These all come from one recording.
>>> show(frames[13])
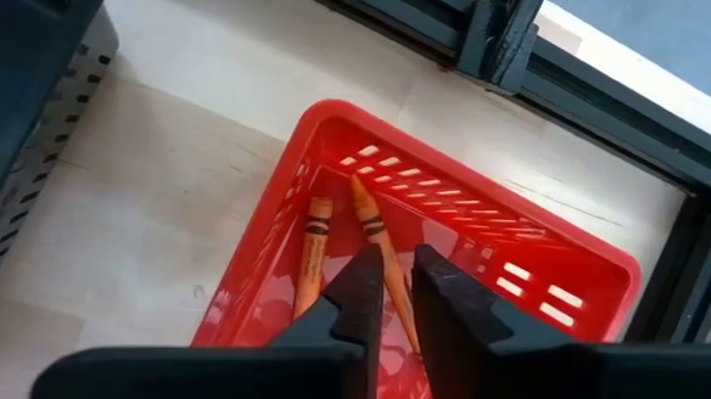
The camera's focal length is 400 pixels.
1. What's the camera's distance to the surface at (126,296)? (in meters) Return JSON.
{"estimate_m": 0.150}
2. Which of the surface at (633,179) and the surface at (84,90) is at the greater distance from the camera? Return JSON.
{"estimate": "surface at (633,179)"}
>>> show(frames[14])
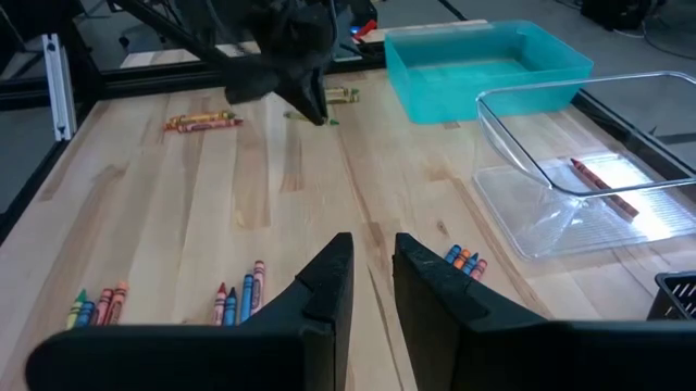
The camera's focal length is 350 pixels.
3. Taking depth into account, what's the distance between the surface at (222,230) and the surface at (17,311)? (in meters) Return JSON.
{"estimate_m": 0.181}
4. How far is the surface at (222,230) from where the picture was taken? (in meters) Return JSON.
{"estimate_m": 0.367}
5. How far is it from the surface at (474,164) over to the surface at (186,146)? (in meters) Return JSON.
{"estimate_m": 0.376}
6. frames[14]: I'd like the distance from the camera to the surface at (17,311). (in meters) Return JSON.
{"estimate_m": 0.306}
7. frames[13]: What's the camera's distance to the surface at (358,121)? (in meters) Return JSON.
{"estimate_m": 0.102}
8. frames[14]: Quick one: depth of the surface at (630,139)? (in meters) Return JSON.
{"estimate_m": 0.443}
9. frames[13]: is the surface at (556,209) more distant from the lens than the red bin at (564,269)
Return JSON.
{"estimate": true}
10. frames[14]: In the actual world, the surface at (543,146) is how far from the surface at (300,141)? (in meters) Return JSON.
{"estimate_m": 0.314}
